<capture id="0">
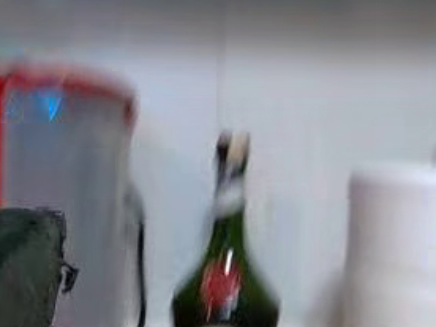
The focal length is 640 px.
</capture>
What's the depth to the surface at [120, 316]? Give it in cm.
52.2
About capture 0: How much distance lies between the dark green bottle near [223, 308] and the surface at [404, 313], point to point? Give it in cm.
15.7
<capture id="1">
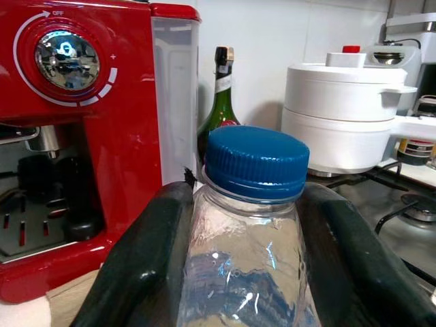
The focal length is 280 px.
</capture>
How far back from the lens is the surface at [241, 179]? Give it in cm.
7.3
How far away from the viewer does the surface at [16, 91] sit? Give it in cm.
19.8
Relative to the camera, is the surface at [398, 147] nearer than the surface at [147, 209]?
no
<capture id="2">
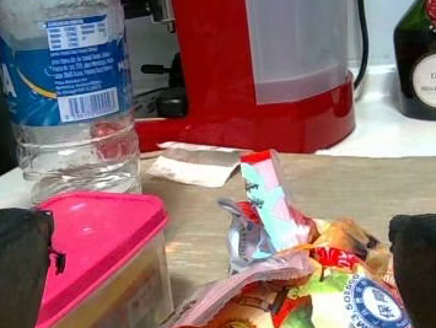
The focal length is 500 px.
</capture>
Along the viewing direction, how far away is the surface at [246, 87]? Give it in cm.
43.1
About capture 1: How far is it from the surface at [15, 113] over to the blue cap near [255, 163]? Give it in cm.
20.9
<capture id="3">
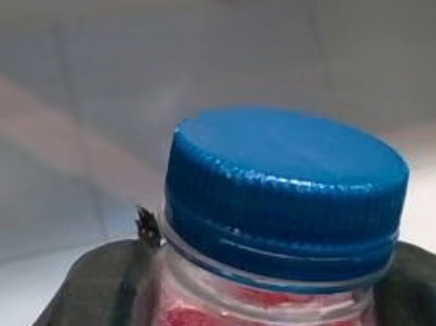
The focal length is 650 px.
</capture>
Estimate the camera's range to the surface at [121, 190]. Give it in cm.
61.1
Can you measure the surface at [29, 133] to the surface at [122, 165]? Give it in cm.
9.1
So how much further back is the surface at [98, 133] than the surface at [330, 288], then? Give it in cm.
54.2
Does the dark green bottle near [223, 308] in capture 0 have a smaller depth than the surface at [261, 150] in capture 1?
no
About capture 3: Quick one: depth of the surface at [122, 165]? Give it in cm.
61.7
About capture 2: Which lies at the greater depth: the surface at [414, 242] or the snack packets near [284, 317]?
snack packets near [284, 317]
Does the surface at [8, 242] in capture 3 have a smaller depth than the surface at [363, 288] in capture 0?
no
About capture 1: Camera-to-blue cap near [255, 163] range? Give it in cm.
7.0
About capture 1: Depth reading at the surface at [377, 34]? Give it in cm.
74.9
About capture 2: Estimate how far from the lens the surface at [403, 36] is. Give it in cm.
48.7
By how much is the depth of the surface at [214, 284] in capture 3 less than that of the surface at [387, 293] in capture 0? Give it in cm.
39.0
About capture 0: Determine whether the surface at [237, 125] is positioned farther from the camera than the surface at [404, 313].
yes
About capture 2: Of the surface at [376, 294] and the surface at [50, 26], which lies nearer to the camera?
surface at [376, 294]
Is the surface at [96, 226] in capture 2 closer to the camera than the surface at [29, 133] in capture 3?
yes
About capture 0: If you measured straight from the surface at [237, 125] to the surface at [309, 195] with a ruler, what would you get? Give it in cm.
10.3
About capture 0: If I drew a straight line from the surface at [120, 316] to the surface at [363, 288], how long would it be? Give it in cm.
19.6
